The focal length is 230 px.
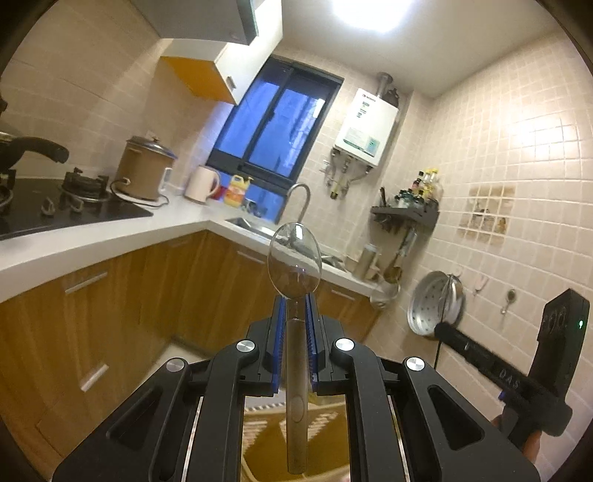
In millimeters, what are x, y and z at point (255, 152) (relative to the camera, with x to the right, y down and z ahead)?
(-317, -718, 1627)

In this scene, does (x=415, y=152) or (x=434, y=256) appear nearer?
(x=434, y=256)

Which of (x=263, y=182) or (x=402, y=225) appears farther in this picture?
(x=263, y=182)

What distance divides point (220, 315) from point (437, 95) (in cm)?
219.9

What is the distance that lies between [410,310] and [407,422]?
3.131ft

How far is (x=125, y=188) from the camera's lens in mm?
720

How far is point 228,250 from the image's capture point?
107.8 cm

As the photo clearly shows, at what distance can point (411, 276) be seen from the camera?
1.04 m

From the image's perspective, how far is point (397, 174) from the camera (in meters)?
1.45

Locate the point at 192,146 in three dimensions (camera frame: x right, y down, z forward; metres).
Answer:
(-0.679, -0.648, 1.279)

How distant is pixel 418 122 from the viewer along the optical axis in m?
1.39

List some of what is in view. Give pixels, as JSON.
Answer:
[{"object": "clear plastic spoon", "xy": [295, 259]}]

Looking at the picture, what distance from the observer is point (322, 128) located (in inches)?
60.41

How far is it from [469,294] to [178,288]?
1.24 meters

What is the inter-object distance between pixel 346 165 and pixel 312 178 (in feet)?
0.89

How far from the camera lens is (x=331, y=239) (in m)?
1.67

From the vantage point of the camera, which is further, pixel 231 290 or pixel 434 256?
pixel 231 290

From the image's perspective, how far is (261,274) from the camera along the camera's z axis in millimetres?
1104
